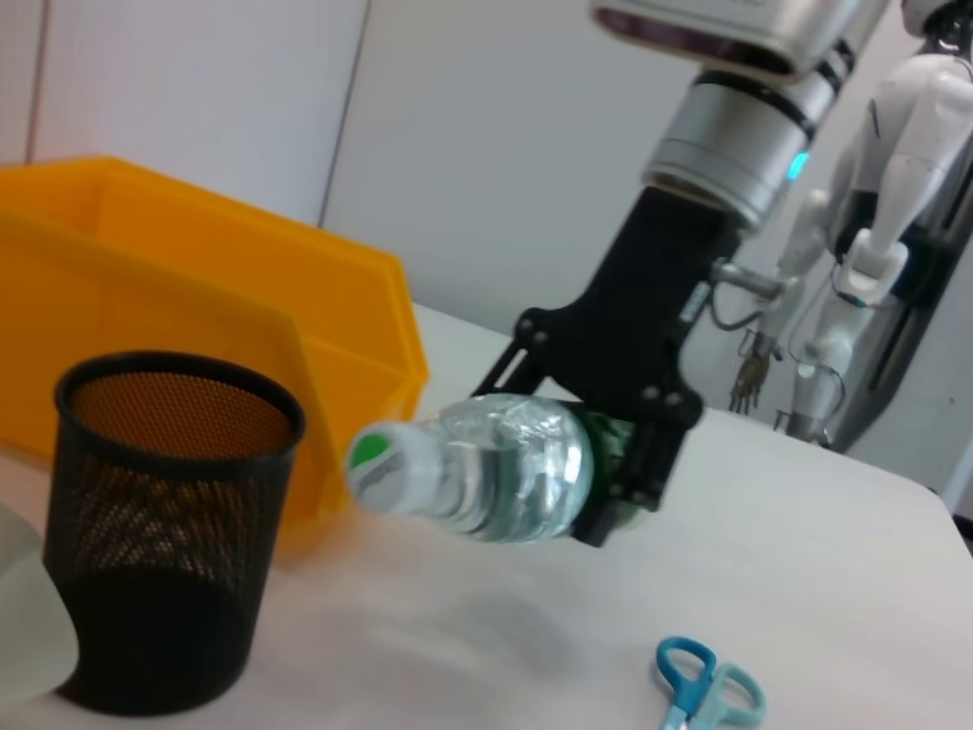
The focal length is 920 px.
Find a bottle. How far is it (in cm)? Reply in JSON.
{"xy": [479, 466], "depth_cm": 34.2}
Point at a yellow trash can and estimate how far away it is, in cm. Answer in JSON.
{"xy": [199, 289], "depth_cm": 39.2}
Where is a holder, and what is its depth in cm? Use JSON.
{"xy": [152, 549], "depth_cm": 30.4}
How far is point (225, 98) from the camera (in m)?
0.647
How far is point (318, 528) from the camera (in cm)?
46.6
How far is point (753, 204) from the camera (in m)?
0.381
